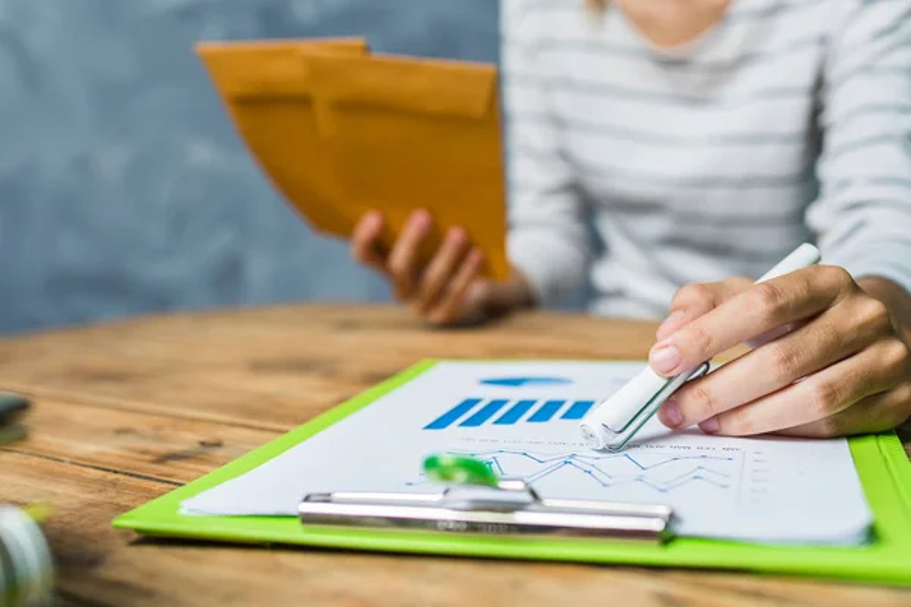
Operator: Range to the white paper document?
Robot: 485 millimeters, roughly.
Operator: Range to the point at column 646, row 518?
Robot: 414 millimeters, roughly.
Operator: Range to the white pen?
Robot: 499 millimeters, roughly.
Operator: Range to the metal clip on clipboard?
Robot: 424 millimeters, roughly.
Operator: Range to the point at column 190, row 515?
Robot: 452 millimeters, roughly.
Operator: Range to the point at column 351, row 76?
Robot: 726 millimeters, roughly.
